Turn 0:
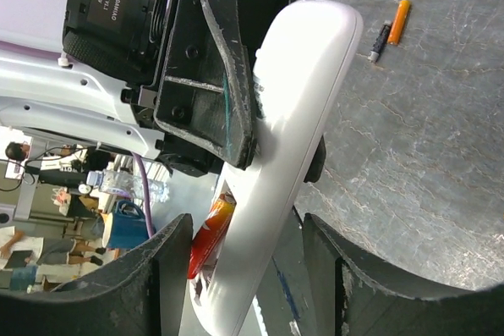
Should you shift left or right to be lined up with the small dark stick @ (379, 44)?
Right.
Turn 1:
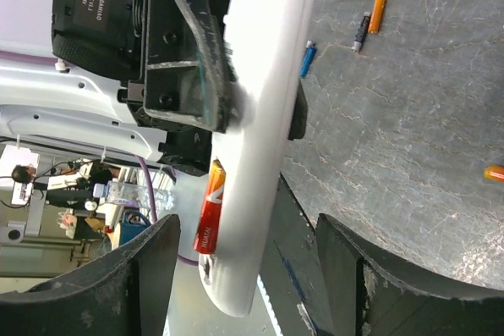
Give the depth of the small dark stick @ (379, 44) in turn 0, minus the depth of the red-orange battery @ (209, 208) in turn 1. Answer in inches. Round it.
8 in.
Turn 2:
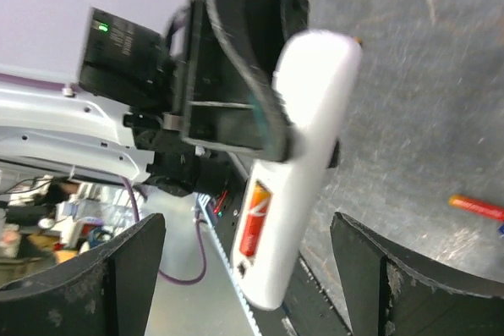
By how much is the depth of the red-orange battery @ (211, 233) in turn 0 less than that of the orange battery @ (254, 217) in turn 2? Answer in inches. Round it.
1 in.
